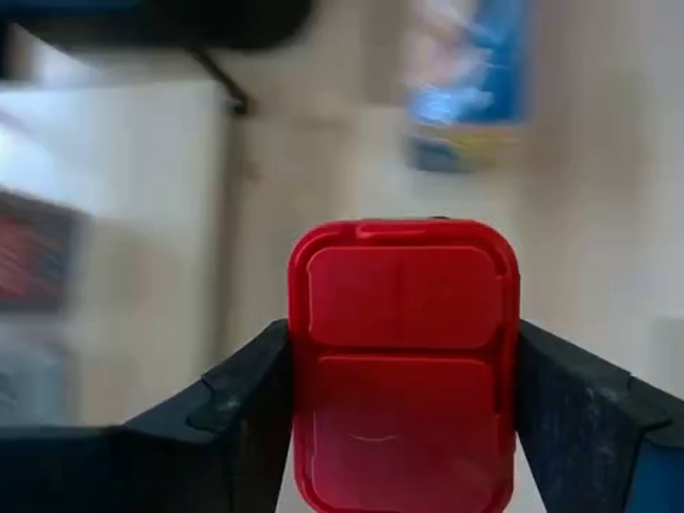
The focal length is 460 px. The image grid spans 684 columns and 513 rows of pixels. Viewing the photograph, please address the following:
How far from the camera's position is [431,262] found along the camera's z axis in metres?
0.087

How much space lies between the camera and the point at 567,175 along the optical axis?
10.41 inches

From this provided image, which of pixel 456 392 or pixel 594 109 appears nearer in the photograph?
pixel 456 392

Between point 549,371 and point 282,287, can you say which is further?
point 282,287

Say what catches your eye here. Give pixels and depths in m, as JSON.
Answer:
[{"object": "red square tin", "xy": [403, 355], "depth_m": 0.088}]

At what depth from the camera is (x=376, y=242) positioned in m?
0.088

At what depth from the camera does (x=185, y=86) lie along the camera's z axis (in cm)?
28.2

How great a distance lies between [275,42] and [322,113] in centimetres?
6.2

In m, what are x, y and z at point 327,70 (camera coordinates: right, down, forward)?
(-0.010, -0.124, 0.309)

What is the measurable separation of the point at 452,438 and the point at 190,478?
5.6 centimetres

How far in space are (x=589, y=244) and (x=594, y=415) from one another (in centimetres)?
22.1

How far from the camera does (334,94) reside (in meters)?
0.305

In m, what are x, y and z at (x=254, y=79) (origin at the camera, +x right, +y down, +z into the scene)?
(-0.060, -0.122, 0.321)

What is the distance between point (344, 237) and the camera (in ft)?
0.295

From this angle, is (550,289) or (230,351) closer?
(550,289)

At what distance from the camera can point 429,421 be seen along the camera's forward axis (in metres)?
0.088

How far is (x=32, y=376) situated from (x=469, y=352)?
249 millimetres

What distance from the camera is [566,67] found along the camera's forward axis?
0.273 m
